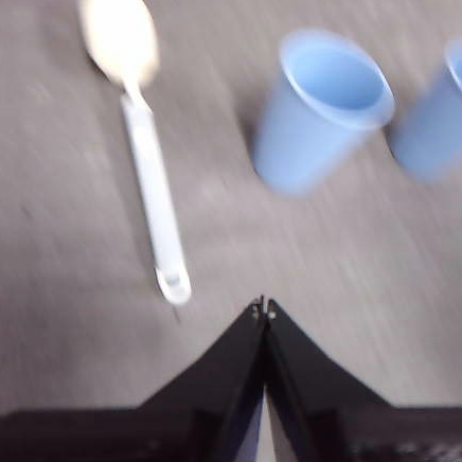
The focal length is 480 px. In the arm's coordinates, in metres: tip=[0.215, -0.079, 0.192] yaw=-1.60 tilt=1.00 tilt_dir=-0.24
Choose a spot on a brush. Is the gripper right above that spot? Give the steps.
Brush: at (144, 139)
Spot straight below the gripper: (162, 443)
Gap right in the image ≈ -0.041 m
Gap up in the image ≈ 0.205 m
Image right, in the arm's axes = (cos(yaw), sin(yaw)) = (cos(-1.60), sin(-1.60)) = (-0.029, -1.000)
Image up, in the arm's axes = (-sin(yaw), cos(yaw)) = (1.000, -0.029)
Move = gap right * image right + gap up * image up = -0.041 * (-0.029, -1.000) + 0.205 * (1.000, -0.029) = (0.206, 0.035) m
Goal = tip + move = (0.215, -0.079) + (0.206, 0.035) = (0.421, -0.044) m
Length of the move = sqrt(0.206^2 + 0.035^2) = 0.209 m
Lined up (within 0.02 m)? 0.209 >= 0.02, so no
